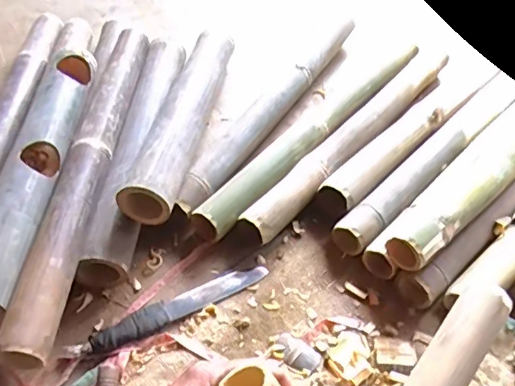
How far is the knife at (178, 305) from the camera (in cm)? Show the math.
Edge pixels: (91, 348), (261, 265)
True size across the view ≈ 25.9 cm
Apparent size = √((261 − 91)² + (348 − 265)²) = 189 px
Focal length ≈ 510 px
Distance = focal length × true size / apparent size = 510 × 25.9 / 189 = 69.9 cm
